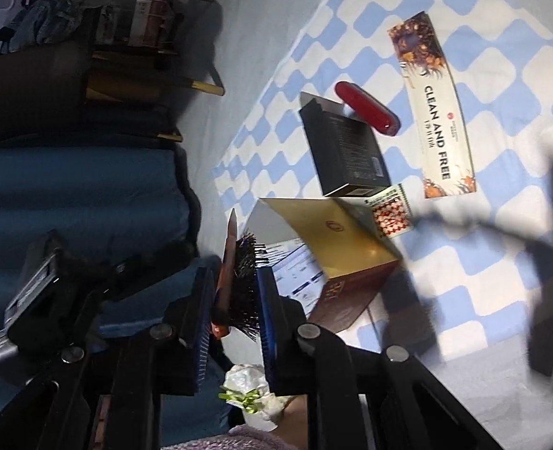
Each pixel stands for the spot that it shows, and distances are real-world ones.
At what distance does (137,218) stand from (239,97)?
1.566 feet

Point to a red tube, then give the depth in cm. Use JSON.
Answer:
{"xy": [366, 108], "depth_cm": 37.2}

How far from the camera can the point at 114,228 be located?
0.786m

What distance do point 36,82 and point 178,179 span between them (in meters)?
0.635

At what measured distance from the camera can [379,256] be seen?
35.7 centimetres

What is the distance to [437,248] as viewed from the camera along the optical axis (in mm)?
322

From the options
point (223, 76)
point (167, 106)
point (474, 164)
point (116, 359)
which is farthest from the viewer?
point (167, 106)

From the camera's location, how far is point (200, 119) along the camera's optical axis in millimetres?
920

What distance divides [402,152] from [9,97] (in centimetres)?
97.8

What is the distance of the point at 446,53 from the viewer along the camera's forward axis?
0.273m

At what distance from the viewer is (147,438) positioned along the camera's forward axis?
0.139 feet

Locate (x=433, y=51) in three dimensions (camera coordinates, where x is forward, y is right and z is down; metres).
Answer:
(0.288, 0.214, -0.214)

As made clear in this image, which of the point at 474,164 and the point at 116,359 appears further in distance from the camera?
the point at 474,164

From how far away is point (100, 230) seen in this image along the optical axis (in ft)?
2.502

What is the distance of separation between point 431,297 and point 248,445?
11.51 inches

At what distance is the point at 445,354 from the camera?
302mm

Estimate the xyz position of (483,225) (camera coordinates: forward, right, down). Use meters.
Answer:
(0.273, 0.238, 0.005)
